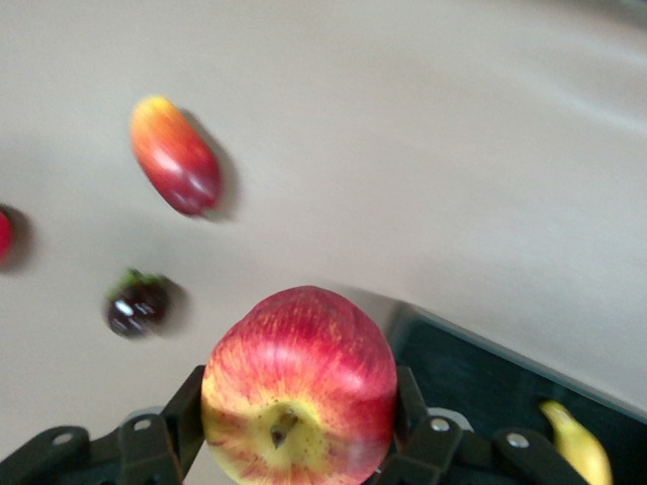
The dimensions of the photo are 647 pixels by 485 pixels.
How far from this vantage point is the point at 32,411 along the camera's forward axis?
444 mm

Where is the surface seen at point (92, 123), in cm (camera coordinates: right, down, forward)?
(-24.9, -13.1, 41.2)

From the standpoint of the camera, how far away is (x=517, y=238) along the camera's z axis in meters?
0.389

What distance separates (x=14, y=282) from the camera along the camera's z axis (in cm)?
43.3

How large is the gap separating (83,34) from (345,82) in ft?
0.917

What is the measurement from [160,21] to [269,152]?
0.176 metres

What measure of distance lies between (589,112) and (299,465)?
414 millimetres

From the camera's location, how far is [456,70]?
15.05 inches

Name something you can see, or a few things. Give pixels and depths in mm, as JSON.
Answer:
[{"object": "small dark fruit", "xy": [137, 304], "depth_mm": 374}, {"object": "tray", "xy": [475, 384], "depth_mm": 401}]

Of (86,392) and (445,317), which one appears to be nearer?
(445,317)

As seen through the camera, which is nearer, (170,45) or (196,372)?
(196,372)

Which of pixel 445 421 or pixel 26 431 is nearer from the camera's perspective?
pixel 445 421

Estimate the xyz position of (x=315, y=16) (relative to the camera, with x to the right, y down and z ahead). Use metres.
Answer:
(-0.011, -0.230, 0.389)

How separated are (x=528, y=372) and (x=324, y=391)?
350mm

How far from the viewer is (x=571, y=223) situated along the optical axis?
38.4 centimetres

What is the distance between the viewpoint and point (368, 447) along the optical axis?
12.7 centimetres

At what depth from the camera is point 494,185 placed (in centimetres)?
38.7

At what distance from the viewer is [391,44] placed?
0.385 m
